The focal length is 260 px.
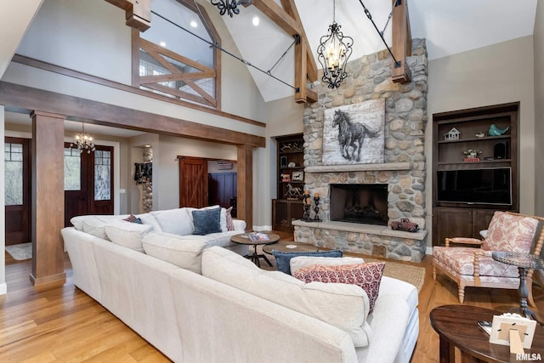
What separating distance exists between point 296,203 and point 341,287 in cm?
555

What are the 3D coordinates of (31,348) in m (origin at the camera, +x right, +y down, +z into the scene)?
(-1.94, 1.35, 2.12)

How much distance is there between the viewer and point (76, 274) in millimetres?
3191

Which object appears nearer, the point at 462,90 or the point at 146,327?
the point at 146,327

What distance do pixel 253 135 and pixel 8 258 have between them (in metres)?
5.24

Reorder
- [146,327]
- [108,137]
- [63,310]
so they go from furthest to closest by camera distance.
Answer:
[108,137], [63,310], [146,327]

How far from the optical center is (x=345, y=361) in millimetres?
971

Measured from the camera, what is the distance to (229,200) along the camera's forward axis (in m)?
9.45

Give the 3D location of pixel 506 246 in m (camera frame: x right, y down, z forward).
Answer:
(2.65, 0.73, 2.97)

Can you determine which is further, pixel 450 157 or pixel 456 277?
pixel 450 157

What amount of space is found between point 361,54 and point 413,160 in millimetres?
2286

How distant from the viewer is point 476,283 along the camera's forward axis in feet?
9.34

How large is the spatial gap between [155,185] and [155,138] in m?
1.16

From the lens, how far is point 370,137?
197 inches

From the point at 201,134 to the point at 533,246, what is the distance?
5.42 meters

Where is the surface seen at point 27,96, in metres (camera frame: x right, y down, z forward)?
(-3.05, -1.06, 3.28)

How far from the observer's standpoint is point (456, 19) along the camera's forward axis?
4.14 m

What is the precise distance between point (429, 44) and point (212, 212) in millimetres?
4723

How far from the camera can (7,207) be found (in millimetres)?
5352

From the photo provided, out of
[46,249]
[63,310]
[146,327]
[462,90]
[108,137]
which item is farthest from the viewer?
[108,137]

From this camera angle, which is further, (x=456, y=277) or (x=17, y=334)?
(x=456, y=277)

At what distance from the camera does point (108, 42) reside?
4.07 meters

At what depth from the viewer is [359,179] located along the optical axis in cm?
521
